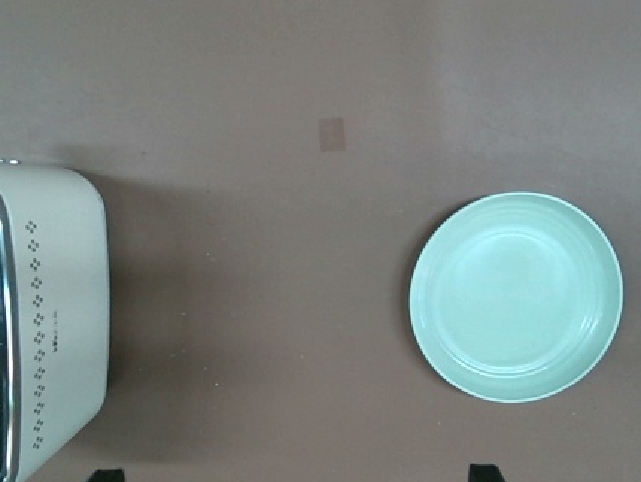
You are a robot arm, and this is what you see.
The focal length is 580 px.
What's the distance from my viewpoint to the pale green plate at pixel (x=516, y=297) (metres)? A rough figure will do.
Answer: Around 0.54 m
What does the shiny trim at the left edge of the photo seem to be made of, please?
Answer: Shiny metal, perhaps chrome
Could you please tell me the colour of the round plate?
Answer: Pale mint green
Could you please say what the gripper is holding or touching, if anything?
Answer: Nothing
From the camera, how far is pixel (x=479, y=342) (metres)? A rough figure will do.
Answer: Around 0.55 m
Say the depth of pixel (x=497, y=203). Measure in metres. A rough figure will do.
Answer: Around 0.53 m
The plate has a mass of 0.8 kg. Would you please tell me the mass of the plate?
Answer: 0.8 kg
